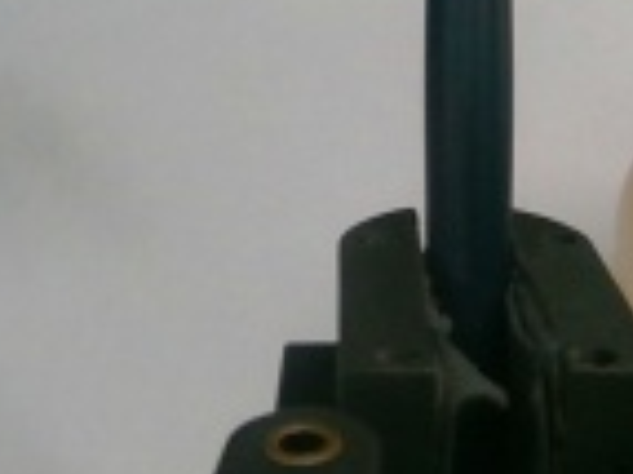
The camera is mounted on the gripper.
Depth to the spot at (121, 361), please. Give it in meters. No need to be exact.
Close to 0.26m.
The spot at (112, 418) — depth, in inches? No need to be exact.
Approximately 10in.
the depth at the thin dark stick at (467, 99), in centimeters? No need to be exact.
Somewhere near 9cm.
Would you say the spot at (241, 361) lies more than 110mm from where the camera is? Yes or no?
yes
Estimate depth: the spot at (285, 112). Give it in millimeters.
Estimated at 334mm.
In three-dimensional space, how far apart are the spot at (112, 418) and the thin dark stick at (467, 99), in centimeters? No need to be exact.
Estimated: 18cm.
